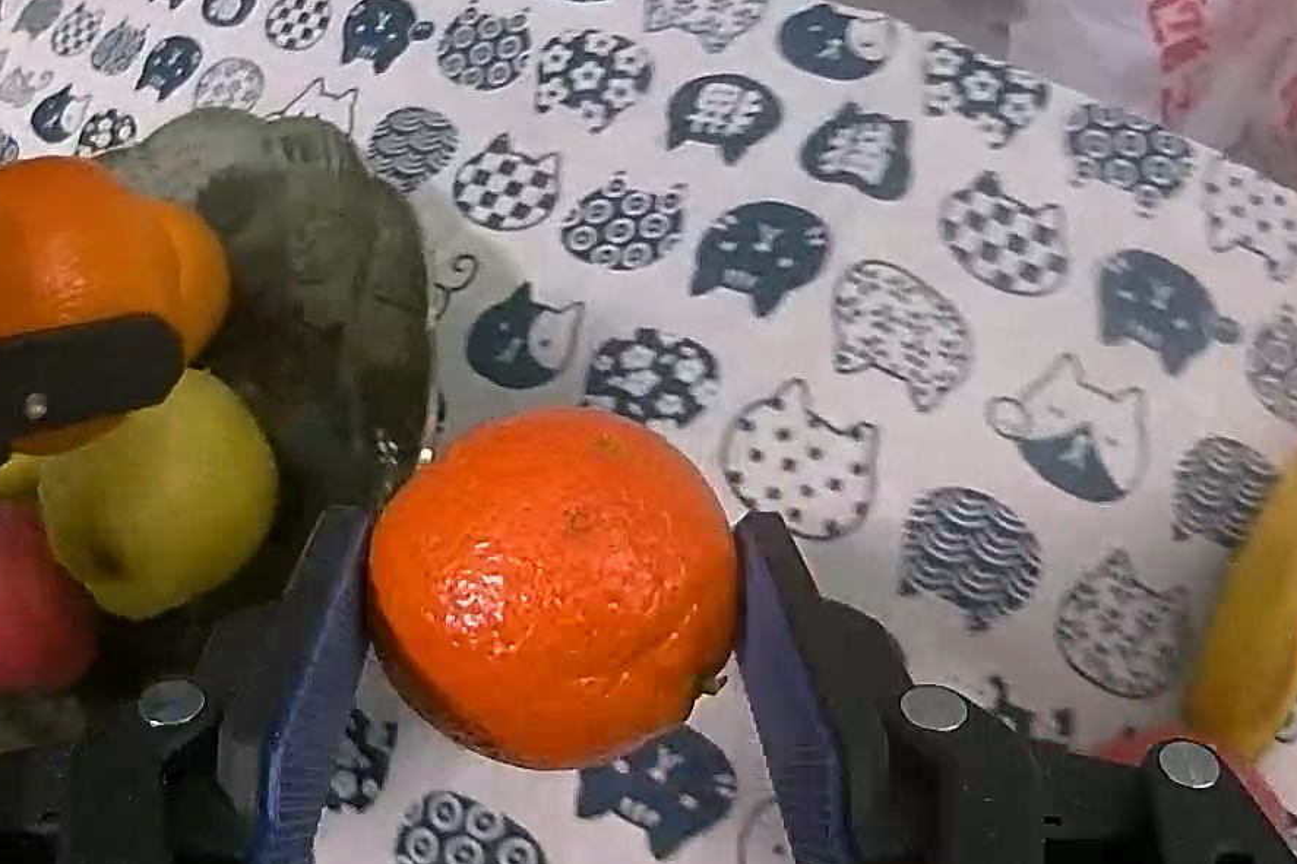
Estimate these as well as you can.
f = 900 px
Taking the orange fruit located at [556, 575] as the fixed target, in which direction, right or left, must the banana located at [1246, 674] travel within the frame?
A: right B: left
B
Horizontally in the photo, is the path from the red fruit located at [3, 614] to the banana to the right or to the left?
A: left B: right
B
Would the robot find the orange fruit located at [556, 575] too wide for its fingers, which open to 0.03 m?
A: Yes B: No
A
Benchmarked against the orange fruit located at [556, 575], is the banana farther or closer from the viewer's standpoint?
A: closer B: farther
B
